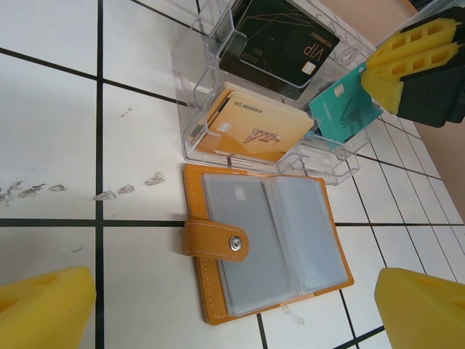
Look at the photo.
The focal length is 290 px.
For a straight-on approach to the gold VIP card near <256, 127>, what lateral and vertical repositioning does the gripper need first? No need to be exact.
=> 16 millimeters to the right; 9 millimeters up
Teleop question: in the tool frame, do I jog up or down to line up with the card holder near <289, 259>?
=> down
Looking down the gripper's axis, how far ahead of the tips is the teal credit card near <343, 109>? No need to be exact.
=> 191 millimeters
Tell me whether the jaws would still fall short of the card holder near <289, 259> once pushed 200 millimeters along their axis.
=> no
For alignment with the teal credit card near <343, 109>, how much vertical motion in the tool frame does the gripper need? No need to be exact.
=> 11 millimeters up
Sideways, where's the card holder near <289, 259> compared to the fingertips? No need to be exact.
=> 42 millimeters to the right
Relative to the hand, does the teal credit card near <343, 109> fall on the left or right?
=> right
